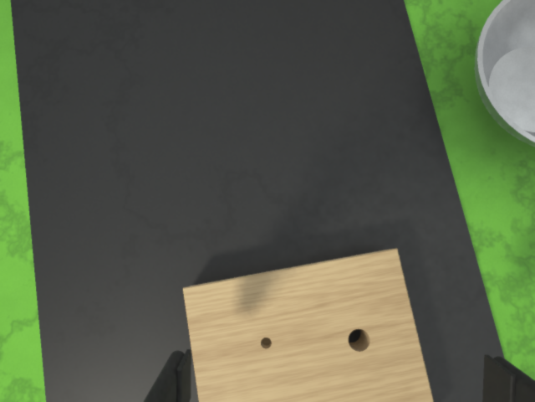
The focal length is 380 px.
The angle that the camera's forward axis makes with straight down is 9°.
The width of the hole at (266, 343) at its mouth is 5 mm.
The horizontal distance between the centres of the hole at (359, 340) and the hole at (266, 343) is 42 mm.
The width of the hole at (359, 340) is 10 mm.
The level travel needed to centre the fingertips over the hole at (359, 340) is 16 mm.
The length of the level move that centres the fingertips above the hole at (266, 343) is 28 mm.
